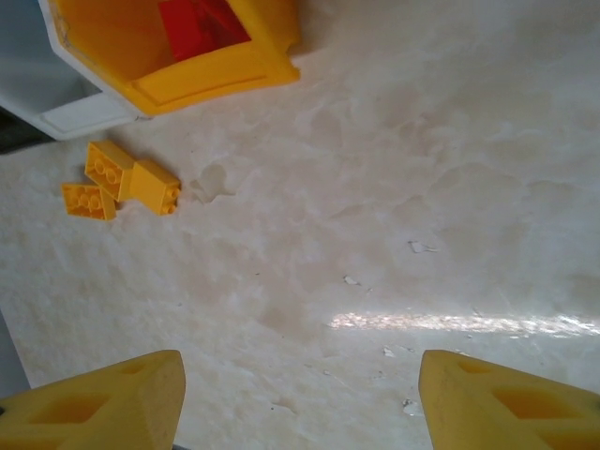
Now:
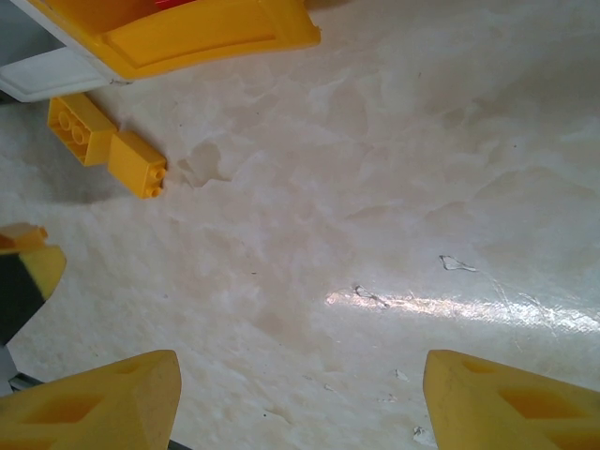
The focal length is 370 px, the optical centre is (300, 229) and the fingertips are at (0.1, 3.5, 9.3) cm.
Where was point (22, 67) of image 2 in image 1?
[63, 111]
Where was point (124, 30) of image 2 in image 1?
[149, 77]
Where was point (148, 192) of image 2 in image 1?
[165, 210]
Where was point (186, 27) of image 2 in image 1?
[198, 72]
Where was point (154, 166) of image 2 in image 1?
[170, 186]
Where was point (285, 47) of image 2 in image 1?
[274, 84]
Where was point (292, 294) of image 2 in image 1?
[291, 289]
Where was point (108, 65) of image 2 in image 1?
[135, 105]
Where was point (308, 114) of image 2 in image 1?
[296, 135]
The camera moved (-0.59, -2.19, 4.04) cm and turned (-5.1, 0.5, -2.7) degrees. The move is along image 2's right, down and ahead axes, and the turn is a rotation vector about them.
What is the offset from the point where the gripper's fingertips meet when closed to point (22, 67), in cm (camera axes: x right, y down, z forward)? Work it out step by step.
In image 1: (63, 111)
Lens distortion: small
With the camera's turn undone = (63, 111) rotated by (5.1, -0.5, 2.7) degrees = (57, 61)
Disparity in x = 57 − 22 = 35 px
Pixels from centre = 57 − 300 = -243 px
Depth = (focal length × move right − pixels from centre × move ahead) / disparity = (370 × (-0.59) − (-243) × 4.04) / 35 = (-218.3 − (-981.72)) / 35 = 763.42 / 35 = 21.8 cm
Right of the camera ≈ -16.6 cm
Down from the camera ≈ -9.6 cm
Offset = (right, down, depth) − fingertips = (-16.6, -9.6, 21.8) − (0.1, 3.5, 9.3) = (-16.7, -13.1, 12.5) cm
Between the fingers? no
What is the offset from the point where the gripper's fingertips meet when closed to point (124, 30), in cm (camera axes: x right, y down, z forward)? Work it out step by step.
In image 1: (149, 77)
Lens distortion: small
With the camera's turn undone = (149, 77) rotated by (5.1, -0.5, 2.7) degrees = (147, 29)
Disparity in x = 147 − 124 = 23 px
Pixels from centre = 147 − 300 = -153 px
Depth = (focal length × move right − pixels from centre × move ahead) / disparity = (370 × (-0.59) − (-153) × 4.04) / 23 = (-218.3 − (-618.12)) / 23 = 399.82 / 23 = 17.4 cm
Right of the camera ≈ -8.4 cm
Down from the camera ≈ -9.5 cm
Offset = (right, down, depth) − fingertips = (-8.4, -9.5, 17.4) − (0.1, 3.5, 9.3) = (-8.5, -13.0, 8.1) cm
Between the fingers? no
